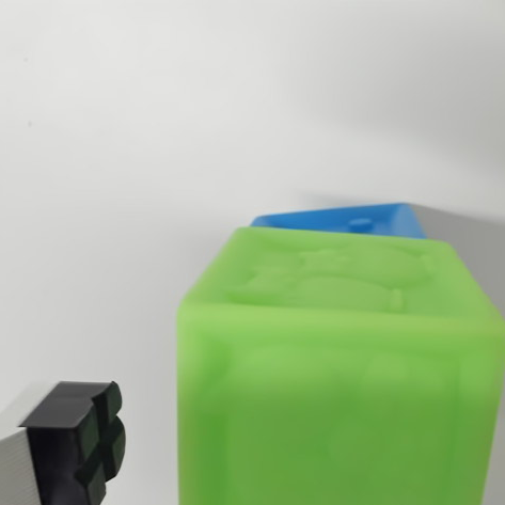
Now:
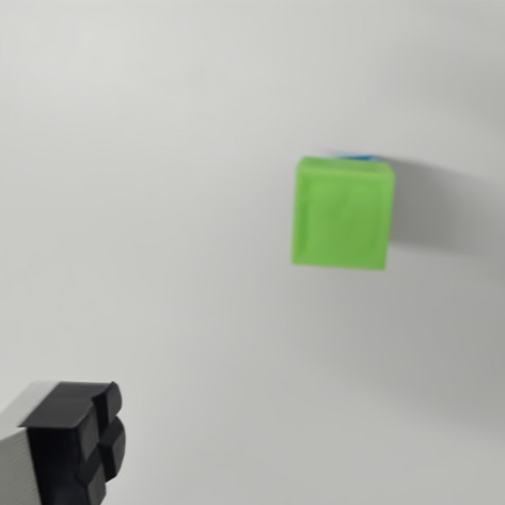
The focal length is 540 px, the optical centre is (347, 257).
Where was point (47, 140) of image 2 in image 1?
out of view
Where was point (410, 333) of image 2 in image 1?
out of view
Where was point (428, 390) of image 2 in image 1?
out of view
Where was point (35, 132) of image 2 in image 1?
out of view
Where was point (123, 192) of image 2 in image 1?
out of view
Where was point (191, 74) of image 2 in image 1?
[8, 36]
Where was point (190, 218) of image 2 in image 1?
[32, 334]
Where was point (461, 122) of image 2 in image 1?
out of view
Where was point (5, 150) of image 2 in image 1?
out of view
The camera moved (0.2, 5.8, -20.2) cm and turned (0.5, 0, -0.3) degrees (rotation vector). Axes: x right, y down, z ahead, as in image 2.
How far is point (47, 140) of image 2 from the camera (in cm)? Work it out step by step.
Same point in image 1: out of view, so can't triangulate
Depth by eye ≈ 38.3 cm
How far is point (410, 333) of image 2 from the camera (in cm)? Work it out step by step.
Same point in image 1: out of view, so can't triangulate
Depth by eye ≈ 42.2 cm
